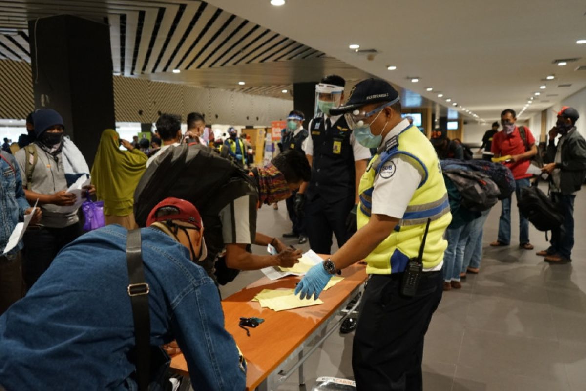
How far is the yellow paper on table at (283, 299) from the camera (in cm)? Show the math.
Endpoints: (256, 301), (319, 298)
Real size ≈ 27.8 cm
Size in pixels = √((319 − 256)² + (301 − 298)²) = 63 px
Focal length ≈ 440 px
Distance = focal length × real size / size in pixels = 440 × 27.8 / 63 = 194.2 cm
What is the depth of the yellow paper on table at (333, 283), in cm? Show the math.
Endpoints: (323, 289), (342, 276)
Real size ≈ 11.5 cm
Size in pixels = √((342 − 323)² + (289 − 276)²) = 23 px
Distance = focal length × real size / size in pixels = 440 × 11.5 / 23 = 220.0 cm
